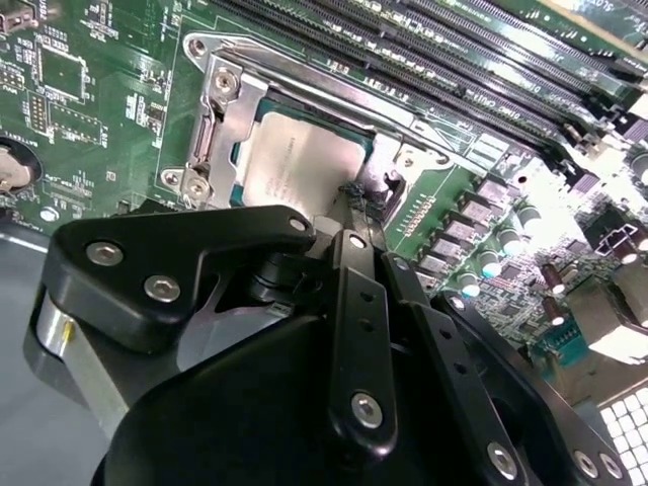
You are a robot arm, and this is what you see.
Of pixel x=249, y=63 and pixel x=548, y=432, the lower depth value goes to pixel x=548, y=432.
From where the picture was taken, pixel x=630, y=251 is about 15 centimetres away.
Of pixel x=409, y=171 and pixel x=353, y=423, nearest the camera position is pixel x=353, y=423.
Pixel x=219, y=428 sits 6 centimetres from the camera.
The direct distance between pixel x=409, y=171 and pixel x=548, y=432 works out to 9 centimetres.
Pixel x=232, y=384 lies at roughly 7 centimetres from the camera.
A straight line from pixel x=353, y=423 to pixel x=630, y=251 would be 15 centimetres long.
The distance separating pixel x=232, y=384 and pixel x=249, y=63 is roughly 10 centimetres.
